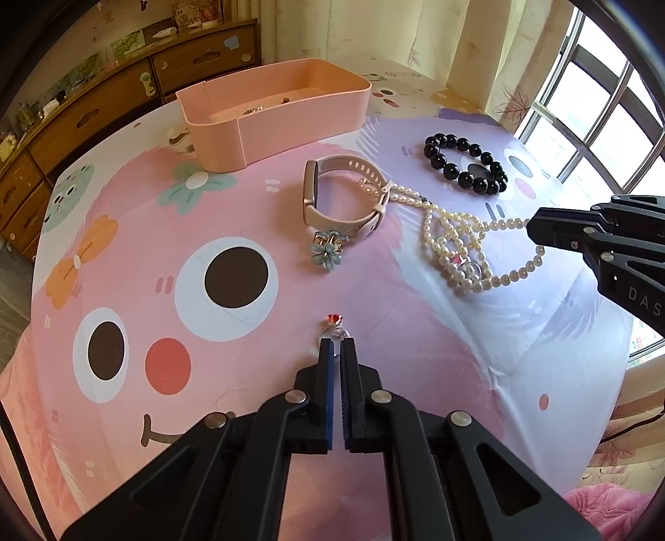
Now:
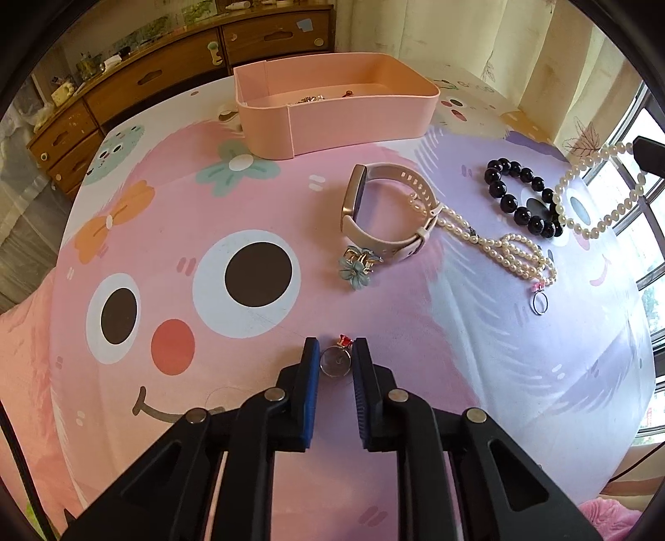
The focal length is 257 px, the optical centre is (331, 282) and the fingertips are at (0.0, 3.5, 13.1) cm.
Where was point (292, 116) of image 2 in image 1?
[241, 128]
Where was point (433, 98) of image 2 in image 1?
[366, 91]
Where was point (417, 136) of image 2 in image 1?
[356, 128]
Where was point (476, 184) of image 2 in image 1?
[417, 161]
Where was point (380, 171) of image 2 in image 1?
[329, 164]
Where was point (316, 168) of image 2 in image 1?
[269, 172]
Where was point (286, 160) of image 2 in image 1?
[240, 170]
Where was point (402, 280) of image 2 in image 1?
[370, 253]
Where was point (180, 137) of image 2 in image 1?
[132, 168]
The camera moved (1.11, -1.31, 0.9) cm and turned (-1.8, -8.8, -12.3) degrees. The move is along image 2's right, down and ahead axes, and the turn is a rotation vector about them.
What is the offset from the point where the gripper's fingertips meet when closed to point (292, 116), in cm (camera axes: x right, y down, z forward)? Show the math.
Match in image 1: (241, 128)
Lens distortion: too large to triangulate
Depth by eye: about 14.9 cm
Right of the camera: about -2.6 cm
Down from the camera: about -11.4 cm
From the fingertips = (right, down, depth) - fingertips = (-2.6, -11.4, 14.9) - (0.0, 3.5, 13.1) = (-2.6, -14.9, 1.8) cm
Between the fingers? no
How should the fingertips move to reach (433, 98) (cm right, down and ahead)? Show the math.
Match in image 1: (366, 91)
Lens distortion: too large to triangulate
Depth by eye: about 15.9 cm
Right of the camera: about 8.5 cm
Down from the camera: about -15.2 cm
From the fingertips = (right, down, depth) - fingertips = (8.5, -15.2, 15.9) - (0.0, 3.5, 13.1) = (8.5, -18.7, 2.8) cm
Between the fingers? no
